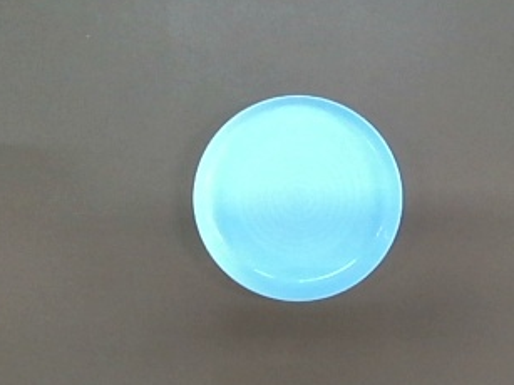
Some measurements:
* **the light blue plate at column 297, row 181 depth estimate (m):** 0.583
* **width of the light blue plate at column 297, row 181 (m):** 0.182
